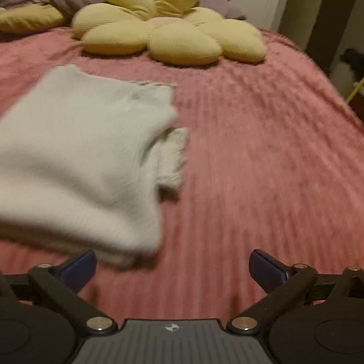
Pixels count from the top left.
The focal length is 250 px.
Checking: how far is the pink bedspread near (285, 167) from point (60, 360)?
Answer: Around 0.293 meters.
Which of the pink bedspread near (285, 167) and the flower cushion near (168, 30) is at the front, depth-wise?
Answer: The pink bedspread.
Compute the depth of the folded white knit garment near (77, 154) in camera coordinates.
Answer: Around 0.196 meters.
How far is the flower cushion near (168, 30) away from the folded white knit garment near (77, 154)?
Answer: Around 0.405 meters.
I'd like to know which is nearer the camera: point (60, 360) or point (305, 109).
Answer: Point (60, 360).
